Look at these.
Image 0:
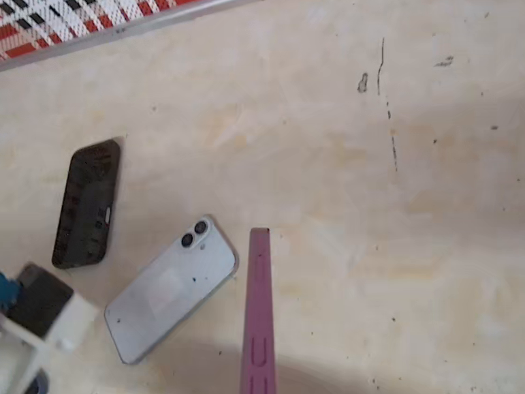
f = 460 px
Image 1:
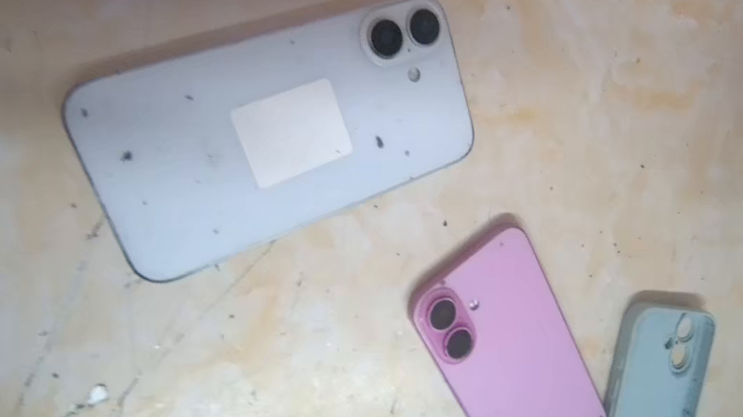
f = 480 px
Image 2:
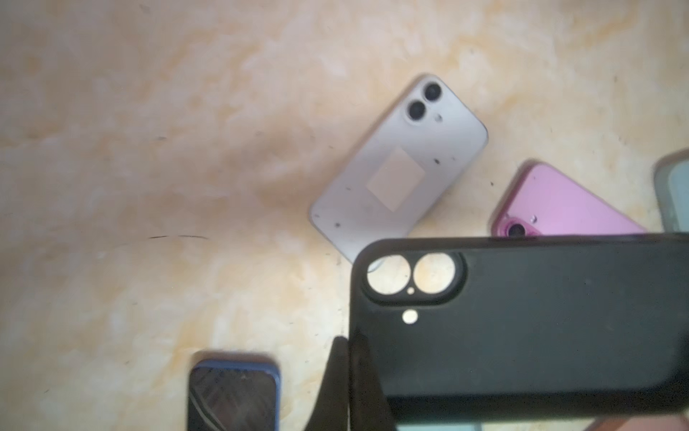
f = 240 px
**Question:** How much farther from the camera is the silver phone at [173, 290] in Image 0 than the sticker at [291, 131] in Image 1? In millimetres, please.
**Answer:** 262 millimeters

